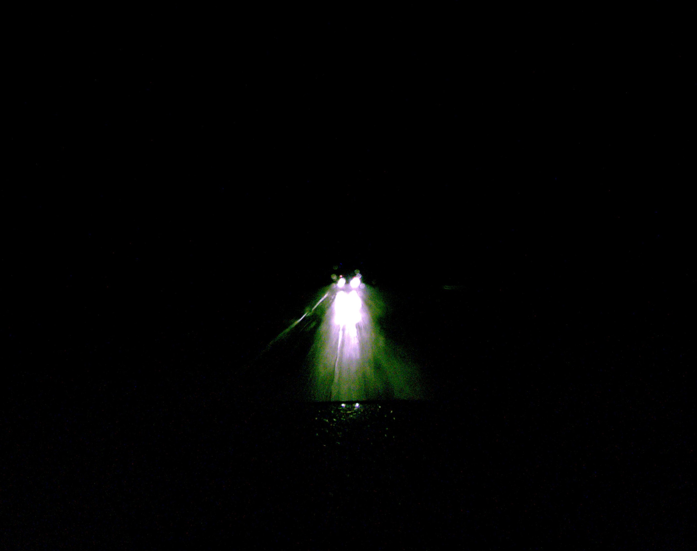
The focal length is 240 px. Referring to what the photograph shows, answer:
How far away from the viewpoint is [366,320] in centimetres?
929

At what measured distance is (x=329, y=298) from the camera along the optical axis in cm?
1892

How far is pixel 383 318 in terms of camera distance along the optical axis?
942cm

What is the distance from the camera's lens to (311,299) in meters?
17.1

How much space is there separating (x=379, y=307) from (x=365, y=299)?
4536 mm

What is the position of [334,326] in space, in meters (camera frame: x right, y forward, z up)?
(-0.52, 8.21, -1.62)

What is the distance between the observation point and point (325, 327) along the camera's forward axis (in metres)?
8.18

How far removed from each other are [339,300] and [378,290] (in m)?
9.58

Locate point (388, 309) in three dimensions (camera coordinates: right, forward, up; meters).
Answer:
(1.86, 11.93, -1.52)

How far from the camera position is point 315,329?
7.97 meters

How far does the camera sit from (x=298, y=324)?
858 cm

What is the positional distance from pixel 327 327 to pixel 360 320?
5.33 ft

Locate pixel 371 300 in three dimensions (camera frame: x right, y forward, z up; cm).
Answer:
(139, 1596, -148)

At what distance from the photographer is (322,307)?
43.9 feet

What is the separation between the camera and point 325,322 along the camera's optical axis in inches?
353
